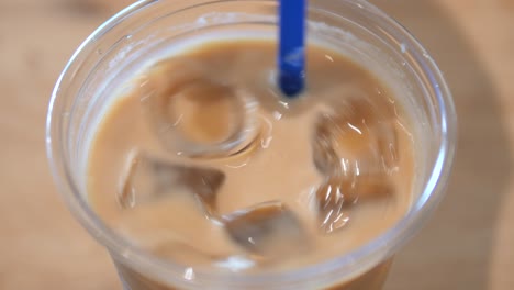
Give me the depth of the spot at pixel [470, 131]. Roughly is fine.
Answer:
30 cm.
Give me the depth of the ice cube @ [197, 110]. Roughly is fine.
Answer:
27 cm.
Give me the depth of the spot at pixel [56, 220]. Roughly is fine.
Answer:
29 cm.
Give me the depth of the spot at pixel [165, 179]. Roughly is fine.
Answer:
25 cm.
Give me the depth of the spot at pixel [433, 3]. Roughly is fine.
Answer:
32 cm.
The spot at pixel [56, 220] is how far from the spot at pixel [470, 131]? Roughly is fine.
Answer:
10 cm.
